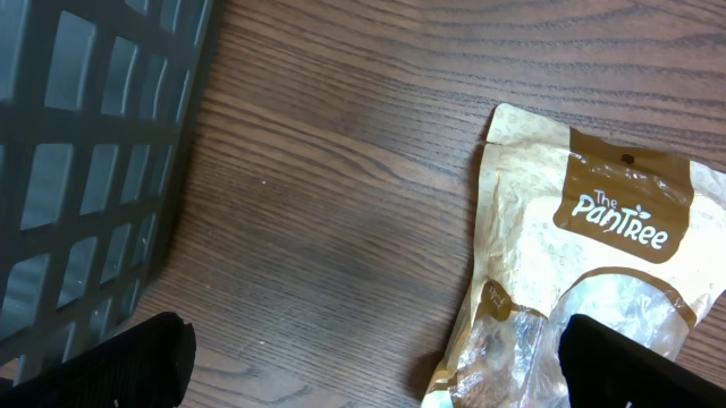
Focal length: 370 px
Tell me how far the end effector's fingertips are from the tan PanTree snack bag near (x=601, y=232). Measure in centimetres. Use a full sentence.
From the fingertips, the distance to the tan PanTree snack bag comes to 16.3 centimeters.
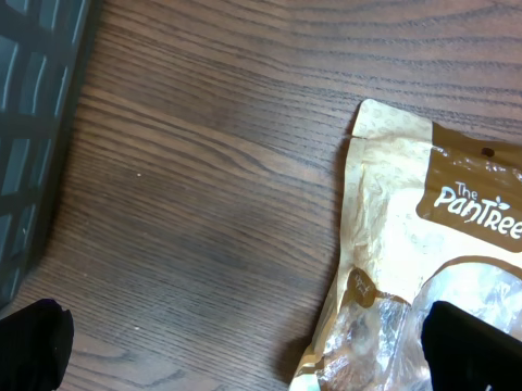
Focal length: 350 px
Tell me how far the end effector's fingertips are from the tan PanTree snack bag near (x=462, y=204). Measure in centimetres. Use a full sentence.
From the fingertips, the distance to the tan PanTree snack bag comes to 16.1 centimeters.
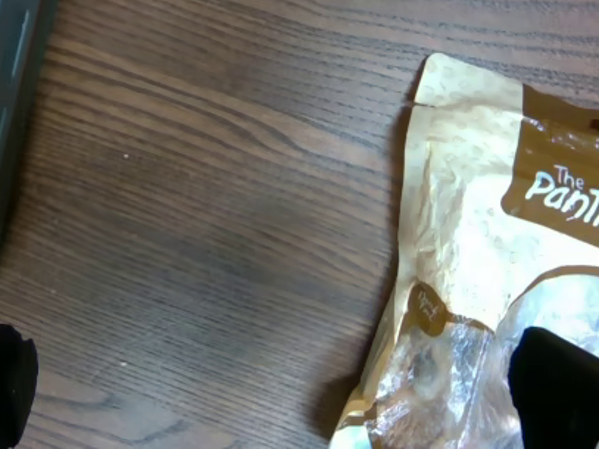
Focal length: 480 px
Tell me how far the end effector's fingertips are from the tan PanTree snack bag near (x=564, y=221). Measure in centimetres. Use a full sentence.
From the fingertips, the distance to the tan PanTree snack bag comes to 16.3 centimeters.
